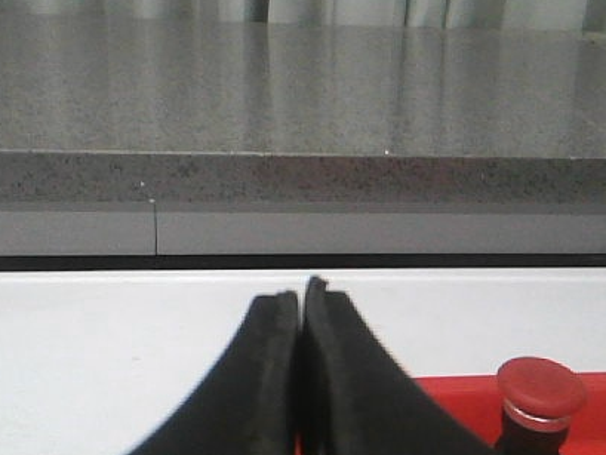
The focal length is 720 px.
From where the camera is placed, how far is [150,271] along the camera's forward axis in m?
0.570

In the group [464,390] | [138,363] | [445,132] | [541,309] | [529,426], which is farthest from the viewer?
[445,132]

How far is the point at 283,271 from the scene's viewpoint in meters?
0.580

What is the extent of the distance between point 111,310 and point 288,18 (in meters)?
0.654

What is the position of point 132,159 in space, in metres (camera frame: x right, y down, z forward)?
(-0.126, -0.050, 0.534)

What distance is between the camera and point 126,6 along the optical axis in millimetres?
1053

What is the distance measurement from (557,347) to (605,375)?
0.080m

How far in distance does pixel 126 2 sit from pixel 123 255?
60.1cm

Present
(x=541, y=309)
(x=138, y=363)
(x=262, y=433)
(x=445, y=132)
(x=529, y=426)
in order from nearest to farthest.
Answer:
(x=262, y=433)
(x=529, y=426)
(x=138, y=363)
(x=541, y=309)
(x=445, y=132)

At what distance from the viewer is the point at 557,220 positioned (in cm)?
59.9

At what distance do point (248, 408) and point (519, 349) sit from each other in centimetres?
44.2

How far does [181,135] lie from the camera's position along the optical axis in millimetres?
572

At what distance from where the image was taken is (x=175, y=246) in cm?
57.8

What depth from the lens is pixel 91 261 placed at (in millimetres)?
577

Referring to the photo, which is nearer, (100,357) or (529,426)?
(529,426)

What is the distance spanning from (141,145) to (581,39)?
0.738 metres

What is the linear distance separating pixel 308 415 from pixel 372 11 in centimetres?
100.5

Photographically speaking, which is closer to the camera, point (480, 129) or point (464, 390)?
point (464, 390)

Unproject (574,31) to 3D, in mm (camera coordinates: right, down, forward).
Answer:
(400, -288, 1060)

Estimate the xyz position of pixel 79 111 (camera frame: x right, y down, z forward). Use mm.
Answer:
(-192, -99, 619)

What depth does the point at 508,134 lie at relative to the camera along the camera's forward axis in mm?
608

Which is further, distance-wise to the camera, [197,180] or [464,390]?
[197,180]

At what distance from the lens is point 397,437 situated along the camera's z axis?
0.252ft
